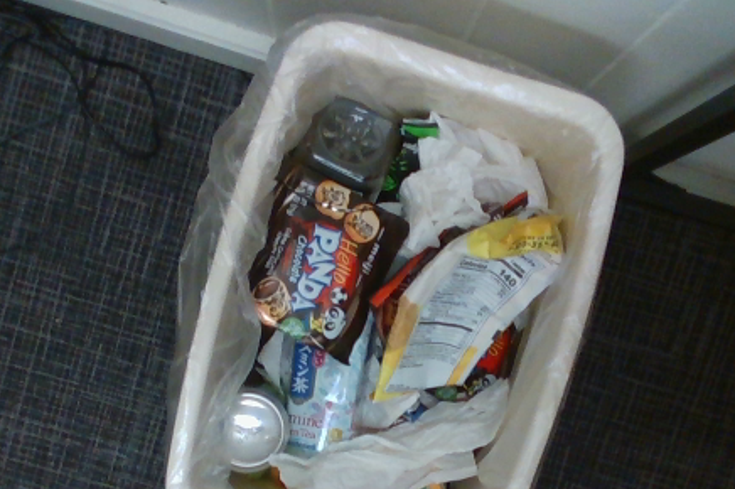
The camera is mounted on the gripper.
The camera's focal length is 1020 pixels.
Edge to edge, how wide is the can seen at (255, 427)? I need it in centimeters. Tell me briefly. 4.1 centimeters or so.
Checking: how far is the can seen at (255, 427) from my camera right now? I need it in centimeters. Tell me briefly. It's 66.7 centimeters away.
